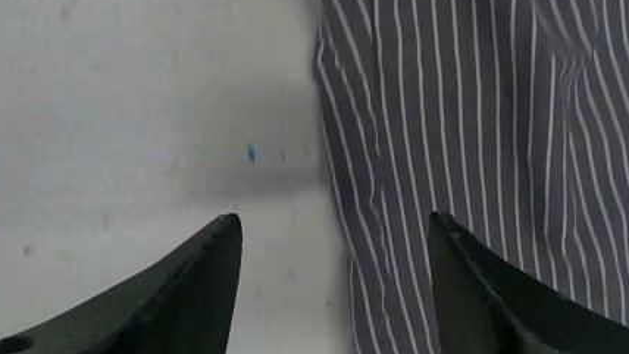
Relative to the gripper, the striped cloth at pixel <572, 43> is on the right.
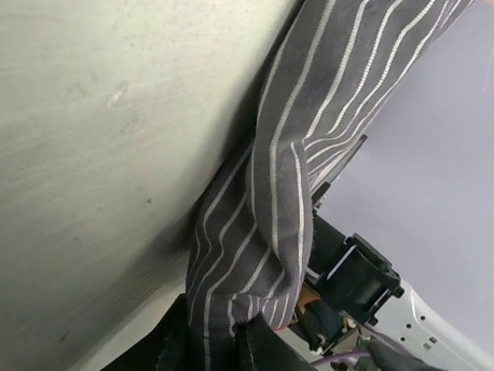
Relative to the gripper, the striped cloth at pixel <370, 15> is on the right.
